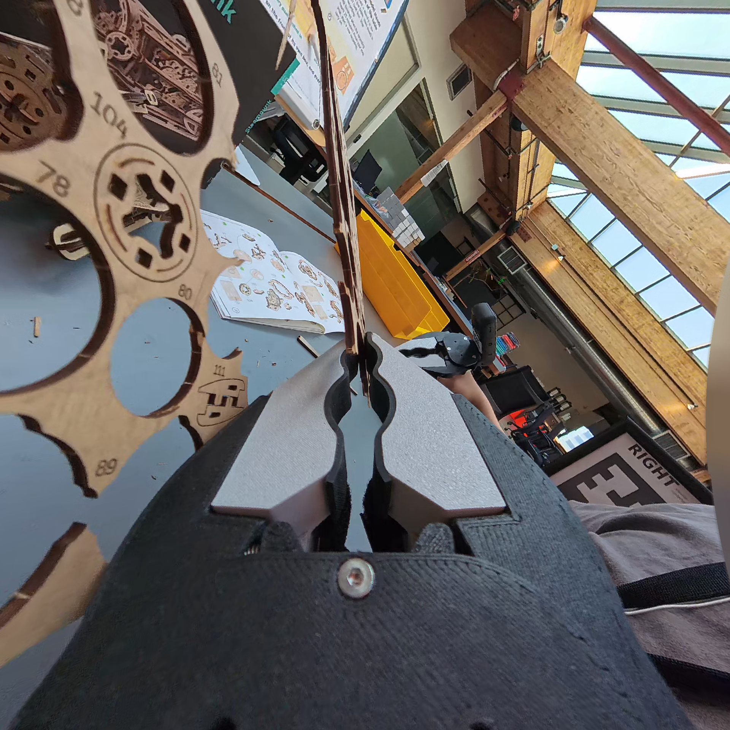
Find which of pixel 614,189 and pixel 444,346 lies farther from the camera. Tell me briefly.
Pixel 614,189 is the farther one.
Find which of pixel 682,112 and pixel 225,3 lies farther from the camera. Tell me briefly.
Pixel 682,112 is the farther one.
Find which of pixel 582,146 and pixel 274,5 lies farther from the camera. Tell me briefly.
Pixel 582,146 is the farther one.
What is the distance between the camera and pixel 56,215? Tell me briefly.
Somewhere near 7.5 inches.
